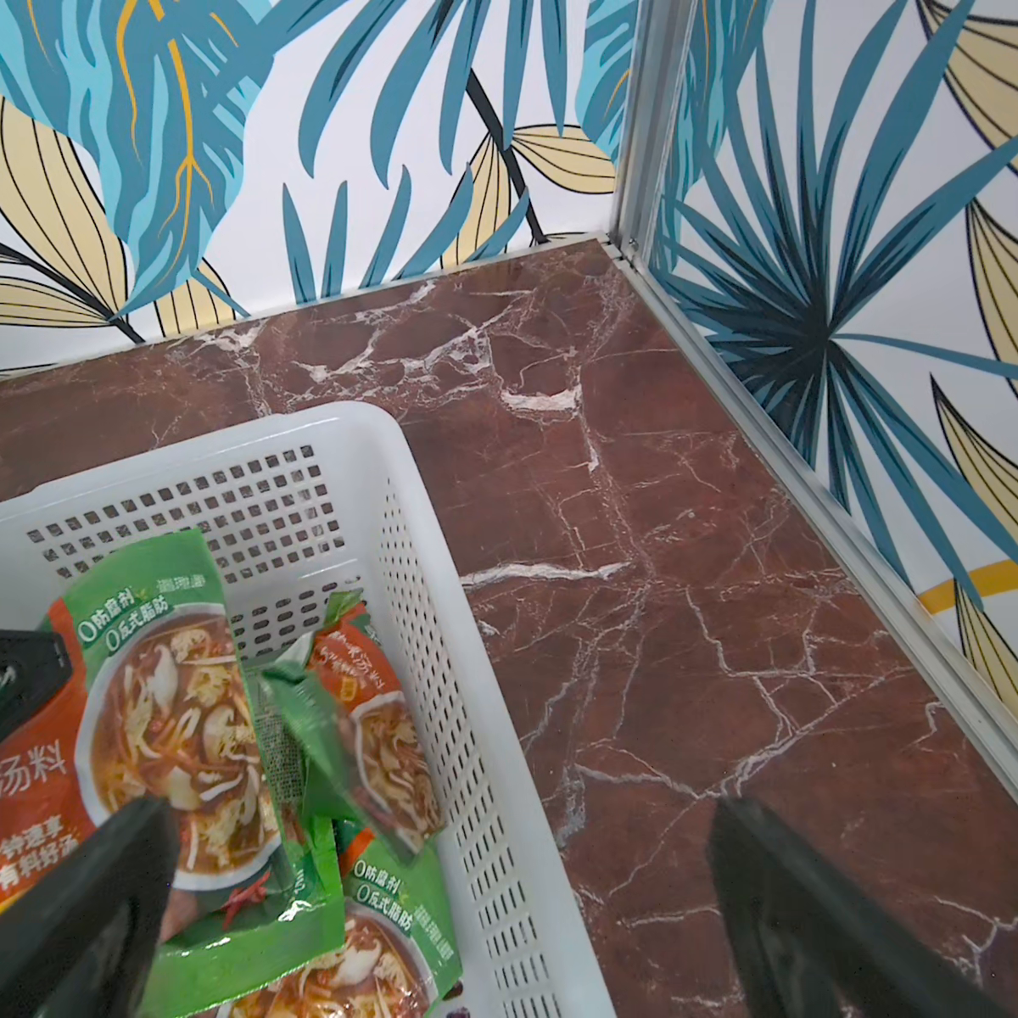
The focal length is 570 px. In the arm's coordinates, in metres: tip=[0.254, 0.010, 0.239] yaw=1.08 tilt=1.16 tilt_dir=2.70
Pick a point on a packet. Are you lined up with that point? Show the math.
Packet: at (154, 723)
Where the gripper would land if it went straight down: (489, 937)
Offset right in the image ≈ -0.104 m
Offset up in the image ≈ 0.044 m
Image right, in the arm's axes = (cos(yaw), sin(yaw)) = (cos(1.08), sin(1.08)) = (0.471, 0.882)
Image up, in the arm's axes = (-sin(yaw), cos(yaw)) = (-0.882, 0.471)
Move = offset right × image right + offset up × image up = -0.104 × (0.471, 0.882) + 0.044 × (-0.882, 0.471) = (-0.088, -0.071) m
New position = tip + move = (0.254, 0.010) + (-0.088, -0.071) = (0.166, -0.061) m
Length of the move = √((-0.088)² + (-0.071)²) = 0.113 m
Lined up (within 0.02 m)? 0.113 ≥ 0.02, so no
